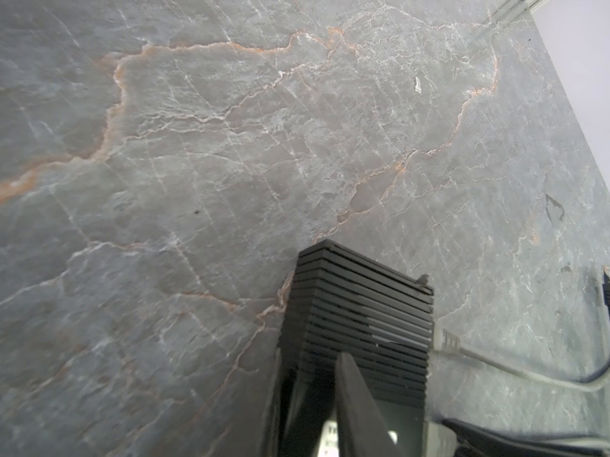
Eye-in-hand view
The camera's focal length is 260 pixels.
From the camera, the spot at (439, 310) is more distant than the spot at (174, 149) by 6 cm.
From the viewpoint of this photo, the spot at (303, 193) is 14 cm away.
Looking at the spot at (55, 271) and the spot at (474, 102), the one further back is the spot at (474, 102).
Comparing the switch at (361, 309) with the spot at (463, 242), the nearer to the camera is the switch at (361, 309).
